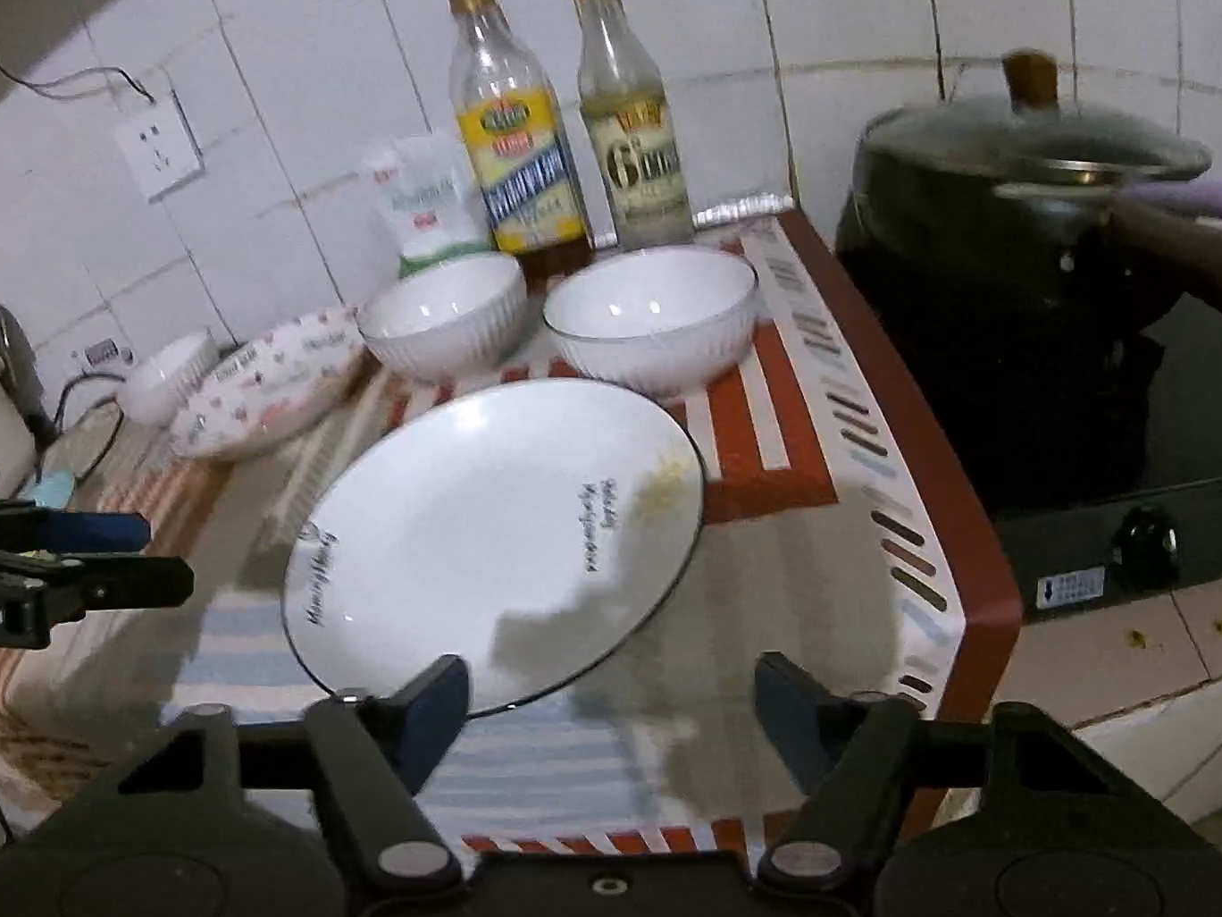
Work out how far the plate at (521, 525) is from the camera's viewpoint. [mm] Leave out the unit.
321
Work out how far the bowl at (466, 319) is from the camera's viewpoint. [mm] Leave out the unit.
384
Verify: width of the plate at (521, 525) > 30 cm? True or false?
False
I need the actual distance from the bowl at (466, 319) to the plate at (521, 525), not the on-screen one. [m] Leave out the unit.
0.145
